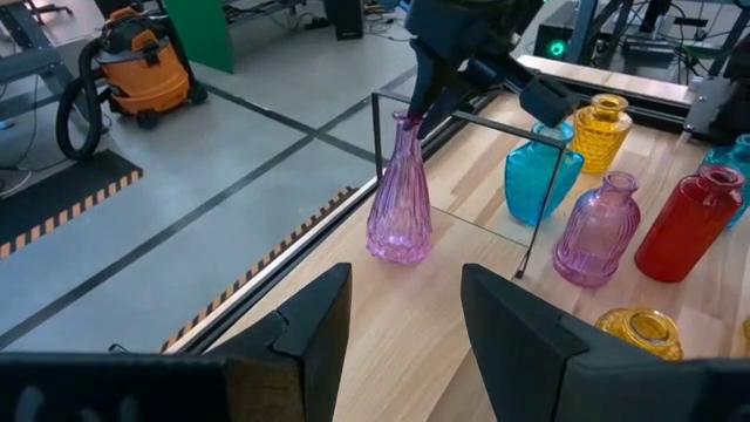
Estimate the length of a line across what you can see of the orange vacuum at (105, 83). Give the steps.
True span ≈ 83.3 cm
Endpoints: (58, 107), (181, 45)
Span in the image = √((181 - 58)² + (107 - 45)²) = 138 px
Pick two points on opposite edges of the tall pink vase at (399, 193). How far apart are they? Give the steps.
True span ≈ 15.4 cm
Endpoints: (399, 113), (399, 263)
Span in the image = 263 - 113 = 150 px
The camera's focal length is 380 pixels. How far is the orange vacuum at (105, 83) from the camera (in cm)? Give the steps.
Distance from the camera = focal length · true span / span in the image = 380 · 83.3 / 138 = 229.4 cm
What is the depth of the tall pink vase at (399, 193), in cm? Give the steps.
Distance from the camera = focal length · true span / span in the image = 380 · 15.4 / 150 = 39.0 cm
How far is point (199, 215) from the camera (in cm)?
183.7
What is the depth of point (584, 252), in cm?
39.8
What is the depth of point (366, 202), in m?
0.481
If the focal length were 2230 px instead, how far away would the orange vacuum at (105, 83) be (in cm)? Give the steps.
Distance from the camera = focal length · true span / span in the image = 2230 · 83.3 / 138 = 1346.1 cm
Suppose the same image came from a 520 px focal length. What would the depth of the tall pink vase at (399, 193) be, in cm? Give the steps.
Distance from the camera = focal length · true span / span in the image = 520 · 15.4 / 150 = 53.4 cm
